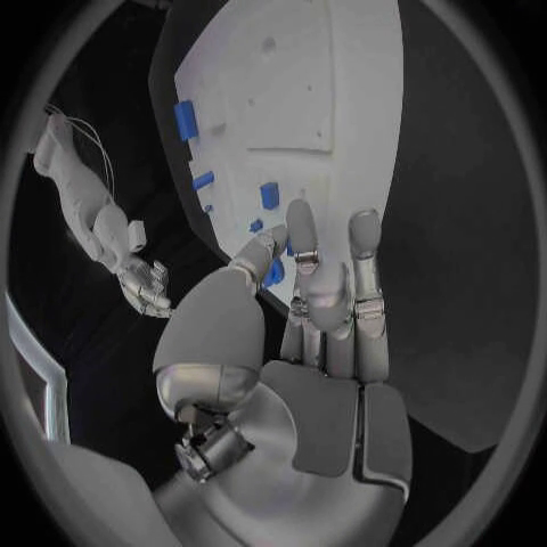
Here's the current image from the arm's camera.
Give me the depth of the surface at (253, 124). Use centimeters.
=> approximately 14.6 cm
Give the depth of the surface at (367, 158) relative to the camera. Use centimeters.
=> approximately 9.9 cm
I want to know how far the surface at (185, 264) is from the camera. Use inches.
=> approximately 45.0 in
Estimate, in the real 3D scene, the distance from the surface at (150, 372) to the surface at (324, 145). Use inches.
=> approximately 41.2 in
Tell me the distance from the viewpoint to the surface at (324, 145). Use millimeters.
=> approximately 113 mm
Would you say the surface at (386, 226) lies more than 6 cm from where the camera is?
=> yes
